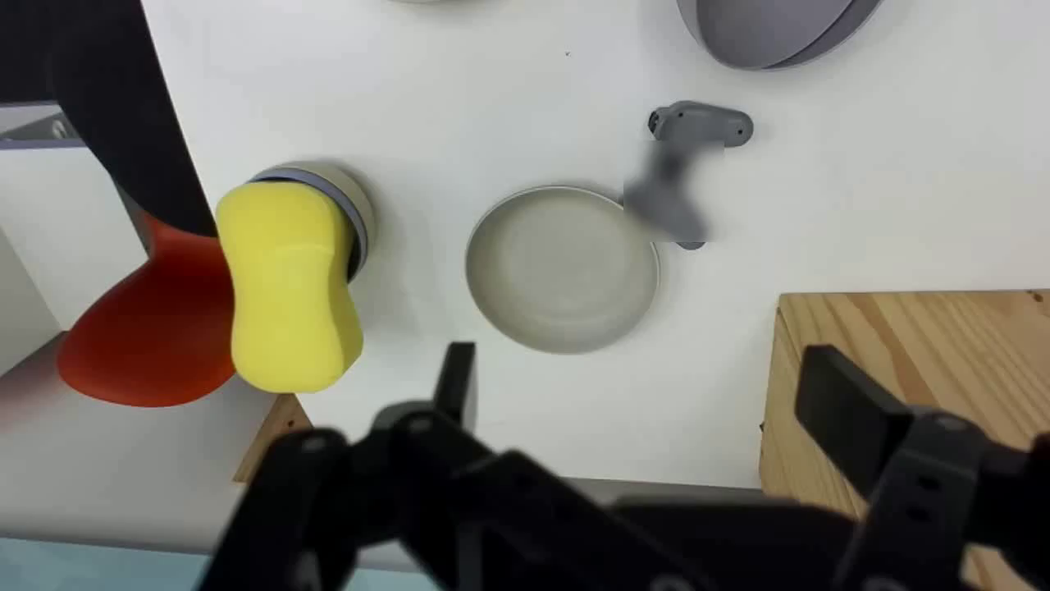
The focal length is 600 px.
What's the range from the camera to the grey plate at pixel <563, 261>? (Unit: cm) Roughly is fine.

Close to 73 centimeters.

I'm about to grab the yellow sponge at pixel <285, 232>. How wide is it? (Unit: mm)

Around 113 millimeters across.

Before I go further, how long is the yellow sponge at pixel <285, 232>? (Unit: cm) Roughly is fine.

Around 22 centimeters long.

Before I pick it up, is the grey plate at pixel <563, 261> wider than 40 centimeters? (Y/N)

N

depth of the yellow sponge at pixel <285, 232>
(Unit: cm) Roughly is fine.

Depth: 61 centimeters.

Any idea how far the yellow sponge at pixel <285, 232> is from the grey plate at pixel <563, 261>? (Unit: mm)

My estimate is 314 millimeters.

